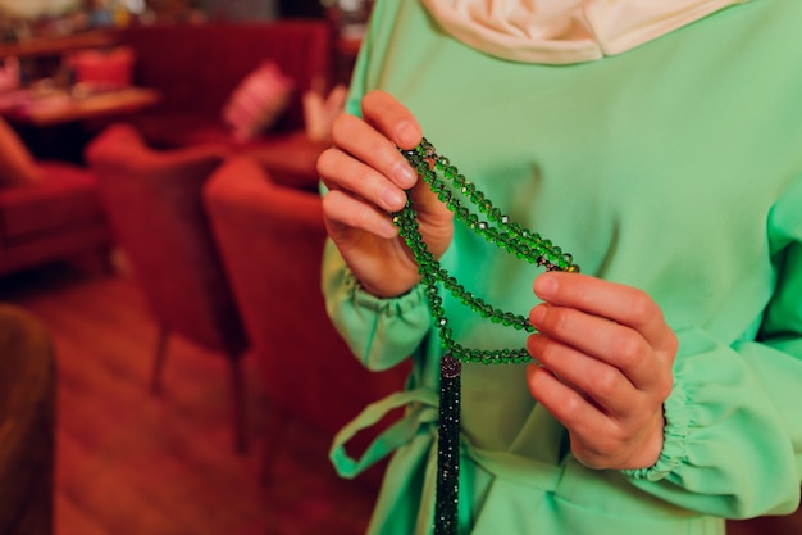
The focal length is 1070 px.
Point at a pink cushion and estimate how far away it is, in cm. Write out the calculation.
Position in the image: (258, 101)
Edge pixels: (233, 135), (281, 72)
Span in the image = √((281 - 233)² + (135 - 72)²) = 79 px
Real span ≈ 36.2 cm
Depth = focal length × real span / span in the image = 1070 × 36.2 / 79 = 490.3 cm
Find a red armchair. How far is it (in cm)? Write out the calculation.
Position in the image: (171, 245)
Edge pixels: (124, 125), (245, 448)
Span in the image = √((245 - 124)² + (448 - 125)²) = 345 px
Real span ≈ 83.6 cm
Depth = focal length × real span / span in the image = 1070 × 83.6 / 345 = 259.3 cm
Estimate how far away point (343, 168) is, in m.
1.218
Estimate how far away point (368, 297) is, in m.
1.347
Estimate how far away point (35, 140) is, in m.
5.161
